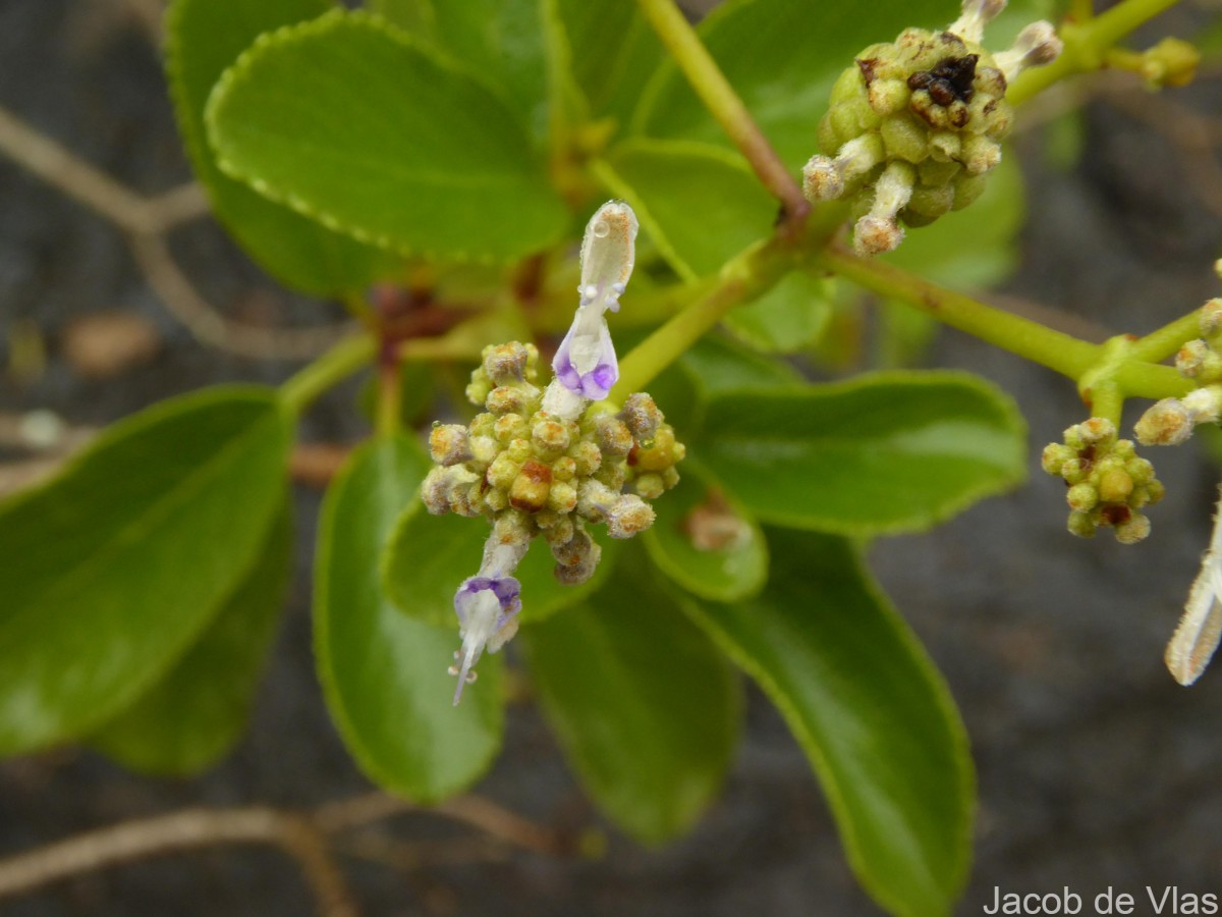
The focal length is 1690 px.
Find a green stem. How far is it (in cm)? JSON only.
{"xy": [966, 314], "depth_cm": 7.1}
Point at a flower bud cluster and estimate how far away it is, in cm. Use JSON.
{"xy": [550, 465], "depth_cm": 6.6}
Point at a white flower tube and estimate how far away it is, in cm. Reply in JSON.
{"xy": [589, 323], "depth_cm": 6.7}
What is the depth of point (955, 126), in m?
0.07
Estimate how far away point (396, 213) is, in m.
0.09
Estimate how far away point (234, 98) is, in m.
0.09
